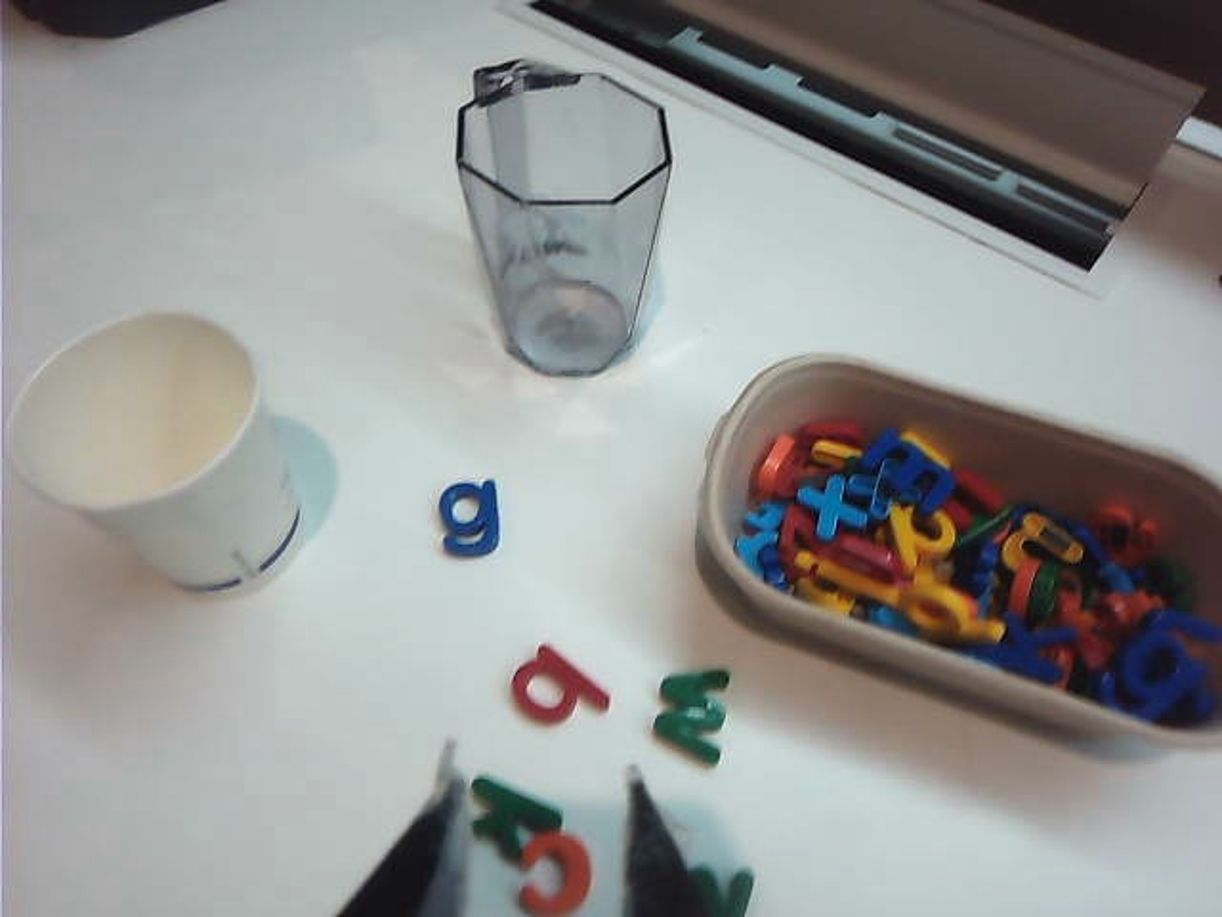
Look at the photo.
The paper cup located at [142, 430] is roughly 6.7 centimeters across.
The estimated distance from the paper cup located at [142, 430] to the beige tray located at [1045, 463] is 32.7 centimeters.
